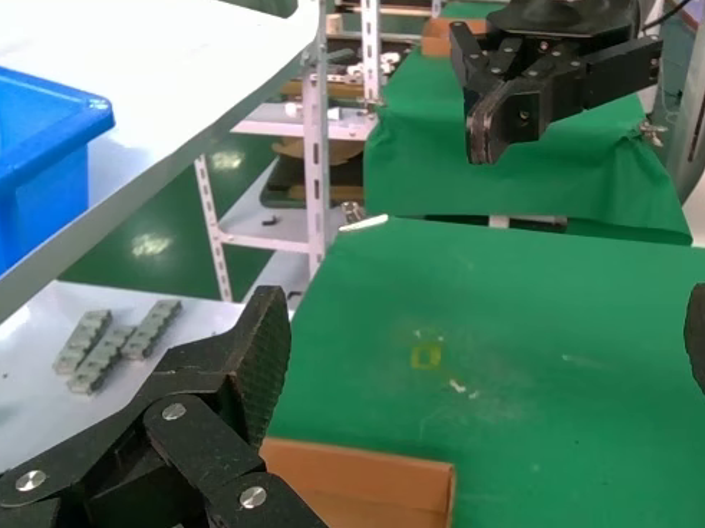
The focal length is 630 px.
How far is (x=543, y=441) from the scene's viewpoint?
56.4 centimetres

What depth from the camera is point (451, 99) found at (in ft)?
4.402

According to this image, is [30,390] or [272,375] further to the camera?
[30,390]

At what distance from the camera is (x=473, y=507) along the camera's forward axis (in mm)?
513

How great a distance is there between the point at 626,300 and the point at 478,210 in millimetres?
662

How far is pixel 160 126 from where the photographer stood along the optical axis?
18.71 inches

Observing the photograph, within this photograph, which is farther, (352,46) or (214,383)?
(352,46)

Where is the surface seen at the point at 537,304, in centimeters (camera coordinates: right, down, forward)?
(22.4, 4.9, 73.1)

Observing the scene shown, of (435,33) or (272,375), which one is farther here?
(435,33)

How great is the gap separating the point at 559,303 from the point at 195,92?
0.467 m

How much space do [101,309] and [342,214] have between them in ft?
2.558

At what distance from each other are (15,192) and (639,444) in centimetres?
52.9

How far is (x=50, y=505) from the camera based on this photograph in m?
0.093

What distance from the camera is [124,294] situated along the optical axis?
3.267 ft

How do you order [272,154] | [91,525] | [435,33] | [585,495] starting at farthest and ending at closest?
[272,154]
[435,33]
[585,495]
[91,525]

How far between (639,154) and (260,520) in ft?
4.434

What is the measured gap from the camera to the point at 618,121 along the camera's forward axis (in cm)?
124.5

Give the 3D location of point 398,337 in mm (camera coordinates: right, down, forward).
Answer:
(53, 82, 693)

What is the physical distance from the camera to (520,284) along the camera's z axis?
770 millimetres

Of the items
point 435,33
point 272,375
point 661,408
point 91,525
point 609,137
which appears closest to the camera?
point 91,525

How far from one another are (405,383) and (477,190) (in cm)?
81.1

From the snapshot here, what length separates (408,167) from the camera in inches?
53.86

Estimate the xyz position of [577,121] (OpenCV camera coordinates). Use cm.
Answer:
(47.8, -30.4, 127.0)
